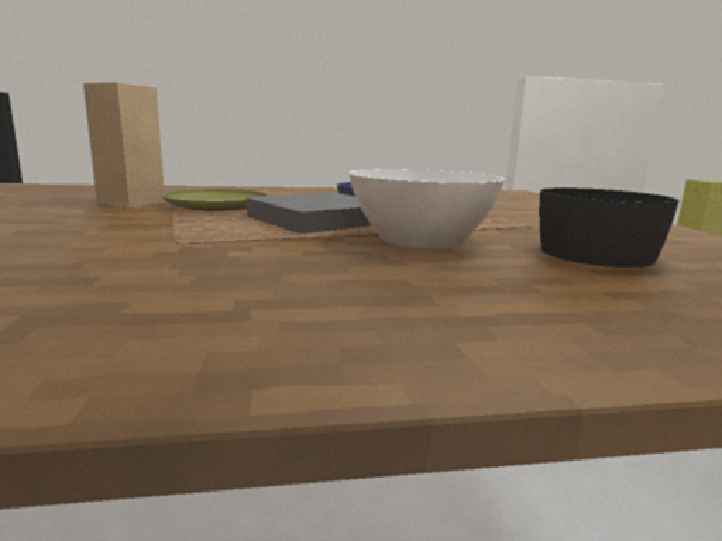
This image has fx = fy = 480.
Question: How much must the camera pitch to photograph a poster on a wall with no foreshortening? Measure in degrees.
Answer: 16°

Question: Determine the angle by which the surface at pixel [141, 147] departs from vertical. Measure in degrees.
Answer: 0°

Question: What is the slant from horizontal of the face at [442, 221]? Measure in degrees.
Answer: 59°

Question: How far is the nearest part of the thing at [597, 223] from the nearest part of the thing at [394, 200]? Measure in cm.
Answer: 4.1 cm

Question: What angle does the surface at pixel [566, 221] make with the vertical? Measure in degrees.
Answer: 7°

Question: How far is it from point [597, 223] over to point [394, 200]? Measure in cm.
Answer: 20.1 cm

